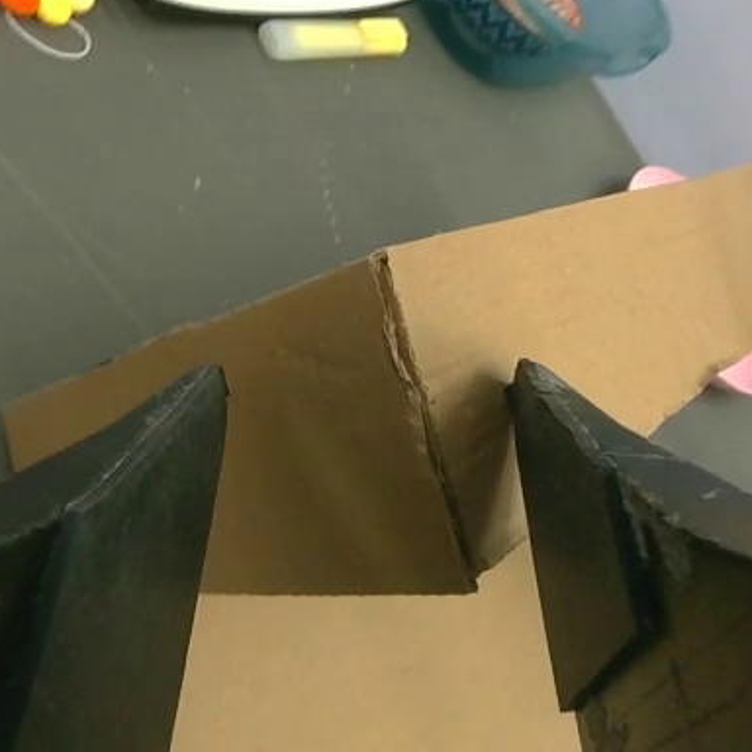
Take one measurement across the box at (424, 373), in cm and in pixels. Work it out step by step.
Actual span ≈ 5.8 cm
Opposite edges: (377, 252), (497, 561)
Span in pixels = √((497 - 377)² + (561 - 252)²) = 331 px
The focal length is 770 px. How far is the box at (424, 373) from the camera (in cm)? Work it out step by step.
Depth = focal length · actual span / span in pixels = 770 · 5.8 / 331 = 13.5 cm
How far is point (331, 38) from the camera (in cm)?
45.8
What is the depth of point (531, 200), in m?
0.543
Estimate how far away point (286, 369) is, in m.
0.149
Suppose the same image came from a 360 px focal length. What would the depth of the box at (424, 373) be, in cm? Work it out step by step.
Depth = focal length · actual span / span in pixels = 360 · 5.8 / 331 = 6.3 cm
